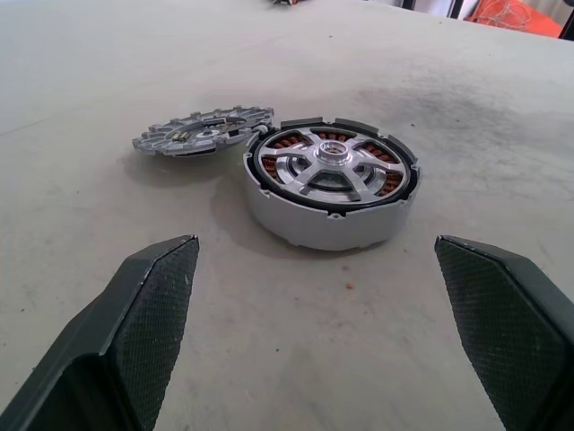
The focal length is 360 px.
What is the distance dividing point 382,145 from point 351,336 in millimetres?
116

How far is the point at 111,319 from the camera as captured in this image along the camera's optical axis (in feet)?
0.20

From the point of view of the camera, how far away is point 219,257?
0.17 metres

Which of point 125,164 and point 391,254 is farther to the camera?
point 125,164

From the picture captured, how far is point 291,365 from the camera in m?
0.13

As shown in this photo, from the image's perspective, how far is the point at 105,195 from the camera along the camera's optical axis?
0.20 m

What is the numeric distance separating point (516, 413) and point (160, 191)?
0.19 metres

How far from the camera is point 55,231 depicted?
178 mm

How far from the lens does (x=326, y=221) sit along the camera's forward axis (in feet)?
0.53

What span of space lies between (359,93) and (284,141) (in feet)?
0.48

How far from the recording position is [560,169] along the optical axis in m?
0.25

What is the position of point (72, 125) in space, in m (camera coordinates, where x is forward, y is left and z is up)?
(0.255, 0.158, 0.069)

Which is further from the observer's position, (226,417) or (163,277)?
(226,417)

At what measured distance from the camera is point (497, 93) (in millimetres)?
350

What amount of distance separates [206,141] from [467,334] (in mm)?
167

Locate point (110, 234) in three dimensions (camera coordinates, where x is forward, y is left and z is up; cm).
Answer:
(17.9, 9.1, -0.8)

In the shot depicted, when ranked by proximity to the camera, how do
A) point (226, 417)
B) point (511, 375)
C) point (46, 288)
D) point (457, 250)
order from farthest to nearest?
point (46, 288)
point (226, 417)
point (457, 250)
point (511, 375)

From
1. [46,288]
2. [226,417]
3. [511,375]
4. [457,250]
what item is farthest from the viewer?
[46,288]

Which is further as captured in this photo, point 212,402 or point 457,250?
point 212,402

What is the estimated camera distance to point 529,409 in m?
0.06

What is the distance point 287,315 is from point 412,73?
0.33m

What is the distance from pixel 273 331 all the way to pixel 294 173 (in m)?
0.08

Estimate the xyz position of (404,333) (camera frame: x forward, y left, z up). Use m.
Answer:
(0.146, -0.048, -0.047)
